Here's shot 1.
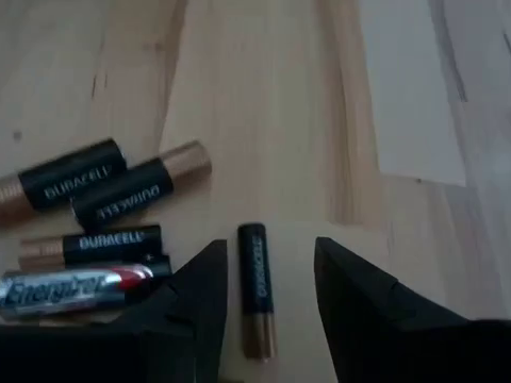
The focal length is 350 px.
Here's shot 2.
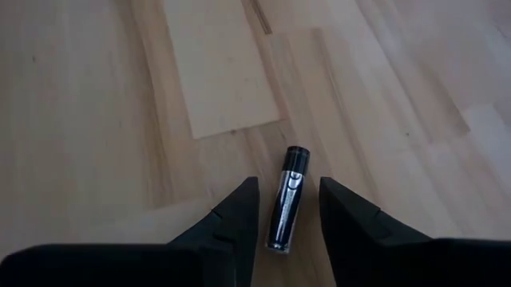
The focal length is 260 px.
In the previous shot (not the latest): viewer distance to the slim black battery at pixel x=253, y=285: 11.0 cm
